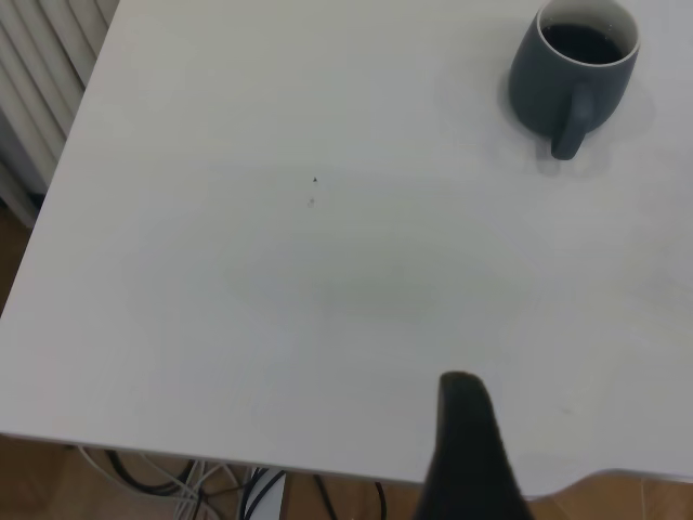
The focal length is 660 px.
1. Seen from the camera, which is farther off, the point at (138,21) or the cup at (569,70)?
the point at (138,21)
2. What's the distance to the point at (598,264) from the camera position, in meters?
roughly 0.511 meters
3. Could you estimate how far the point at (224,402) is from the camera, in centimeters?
roughly 46.0 centimeters
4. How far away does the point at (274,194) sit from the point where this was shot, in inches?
roughly 21.2 inches
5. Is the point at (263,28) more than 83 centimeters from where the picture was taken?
no
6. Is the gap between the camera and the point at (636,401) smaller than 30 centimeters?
no
